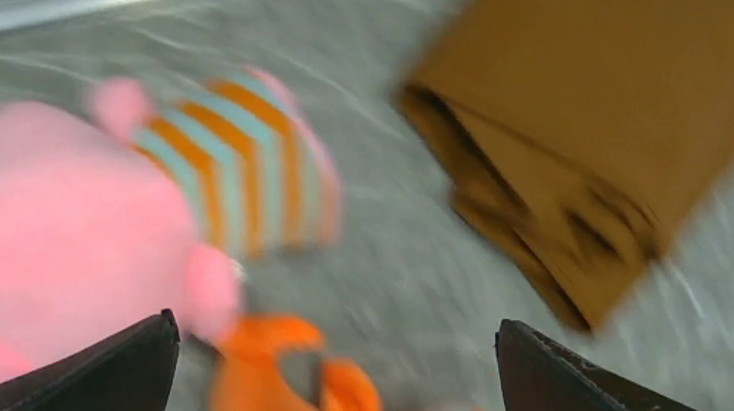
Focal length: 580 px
> Spin the picture a full turn in its own plane. Which side of the pink toy is the striped belly on then, left or right?
right
> To give the pink toy more sideways clearance from the striped belly, which way should the pink toy be slid in the image, left or right?
left
